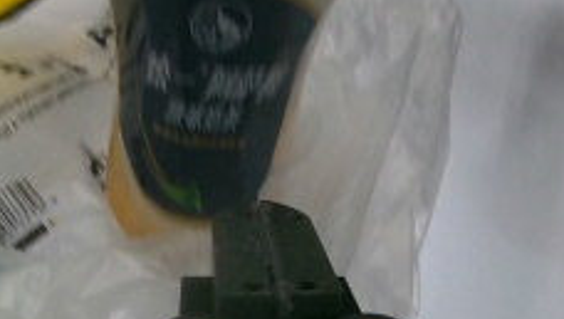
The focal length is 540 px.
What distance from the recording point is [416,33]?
0.303 m

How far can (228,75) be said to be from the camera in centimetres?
12.2

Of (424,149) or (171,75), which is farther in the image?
(424,149)

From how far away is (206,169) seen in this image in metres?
0.146

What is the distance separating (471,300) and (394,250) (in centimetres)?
3.2

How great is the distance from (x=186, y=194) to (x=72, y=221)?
1.98 inches

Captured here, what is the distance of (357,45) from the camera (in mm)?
282

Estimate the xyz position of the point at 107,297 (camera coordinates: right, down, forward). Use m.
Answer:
(-0.058, 0.046, 0.169)

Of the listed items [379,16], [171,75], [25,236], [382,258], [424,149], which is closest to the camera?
[171,75]

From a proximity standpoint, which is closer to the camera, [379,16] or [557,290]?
[557,290]

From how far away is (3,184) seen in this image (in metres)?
0.174

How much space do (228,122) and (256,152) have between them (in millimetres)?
17

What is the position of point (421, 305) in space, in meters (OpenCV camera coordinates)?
(0.049, 0.052, 0.195)

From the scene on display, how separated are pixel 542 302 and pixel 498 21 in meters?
0.183

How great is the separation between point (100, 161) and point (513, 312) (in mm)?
160

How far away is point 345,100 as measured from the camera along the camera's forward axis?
259 millimetres

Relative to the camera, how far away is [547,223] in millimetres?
236

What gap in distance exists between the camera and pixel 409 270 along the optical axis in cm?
20.4

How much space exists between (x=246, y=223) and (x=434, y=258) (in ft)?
0.394

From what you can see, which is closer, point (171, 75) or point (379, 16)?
point (171, 75)

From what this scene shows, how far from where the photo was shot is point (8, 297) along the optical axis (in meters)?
0.160

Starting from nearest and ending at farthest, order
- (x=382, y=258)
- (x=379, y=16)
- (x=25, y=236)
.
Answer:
(x=25, y=236), (x=382, y=258), (x=379, y=16)

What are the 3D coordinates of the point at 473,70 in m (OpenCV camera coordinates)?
(0.096, -0.044, 0.297)
